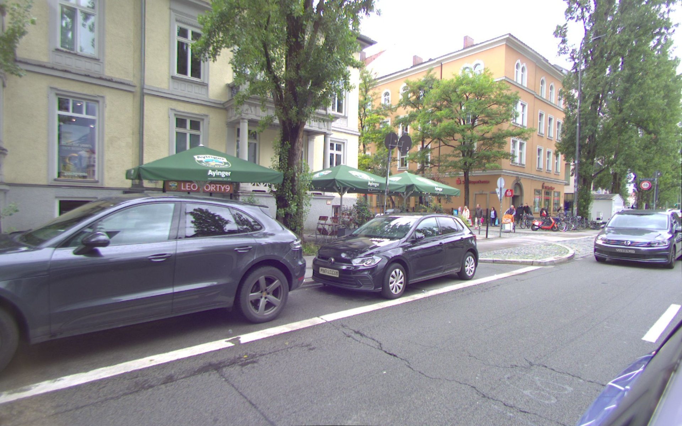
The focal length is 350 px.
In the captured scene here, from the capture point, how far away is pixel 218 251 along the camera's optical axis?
415cm

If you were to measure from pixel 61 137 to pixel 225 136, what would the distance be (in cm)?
588

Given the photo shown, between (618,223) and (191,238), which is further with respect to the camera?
(618,223)

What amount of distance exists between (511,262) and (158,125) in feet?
44.9

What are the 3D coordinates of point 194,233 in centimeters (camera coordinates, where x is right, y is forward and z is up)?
(-167, 414, -27)

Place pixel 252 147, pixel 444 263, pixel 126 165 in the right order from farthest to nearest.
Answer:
pixel 252 147
pixel 126 165
pixel 444 263

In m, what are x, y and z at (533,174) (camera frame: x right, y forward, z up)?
(20.39, 36.49, 3.47)

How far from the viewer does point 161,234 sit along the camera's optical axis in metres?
3.84

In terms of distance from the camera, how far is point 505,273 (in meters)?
8.36

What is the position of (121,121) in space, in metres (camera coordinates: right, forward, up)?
(-8.17, 13.39, 3.18)

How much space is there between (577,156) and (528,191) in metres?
8.01

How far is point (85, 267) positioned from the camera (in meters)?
3.34

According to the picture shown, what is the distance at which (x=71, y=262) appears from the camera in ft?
10.7

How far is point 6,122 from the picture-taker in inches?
446

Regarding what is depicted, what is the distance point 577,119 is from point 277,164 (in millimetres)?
28804

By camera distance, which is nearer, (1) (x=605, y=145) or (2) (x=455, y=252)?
(2) (x=455, y=252)

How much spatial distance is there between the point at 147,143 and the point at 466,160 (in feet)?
86.6

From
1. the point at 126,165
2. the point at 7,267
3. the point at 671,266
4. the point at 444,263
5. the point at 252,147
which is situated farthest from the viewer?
the point at 252,147

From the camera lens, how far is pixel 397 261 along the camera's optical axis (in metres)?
6.44

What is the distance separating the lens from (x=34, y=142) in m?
11.8

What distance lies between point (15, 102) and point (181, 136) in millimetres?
5243

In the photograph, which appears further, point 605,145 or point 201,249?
point 605,145

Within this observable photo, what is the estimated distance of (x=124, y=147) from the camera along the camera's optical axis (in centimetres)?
1346
